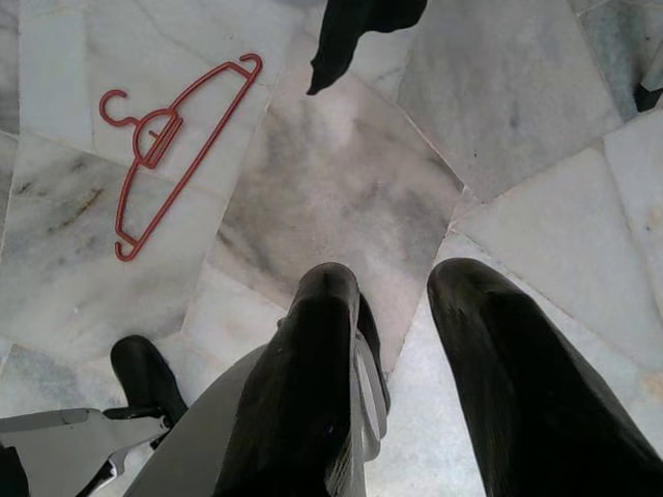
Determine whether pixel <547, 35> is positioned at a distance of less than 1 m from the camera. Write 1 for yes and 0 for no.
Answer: 1
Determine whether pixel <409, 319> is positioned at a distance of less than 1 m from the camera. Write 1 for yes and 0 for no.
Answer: 1
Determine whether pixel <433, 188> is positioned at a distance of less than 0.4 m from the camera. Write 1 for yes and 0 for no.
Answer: 0
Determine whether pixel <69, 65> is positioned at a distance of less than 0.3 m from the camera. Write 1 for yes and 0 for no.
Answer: 0
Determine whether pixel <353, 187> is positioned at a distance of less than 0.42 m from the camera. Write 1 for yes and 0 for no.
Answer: 0
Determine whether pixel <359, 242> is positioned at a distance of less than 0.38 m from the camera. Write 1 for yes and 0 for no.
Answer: 0
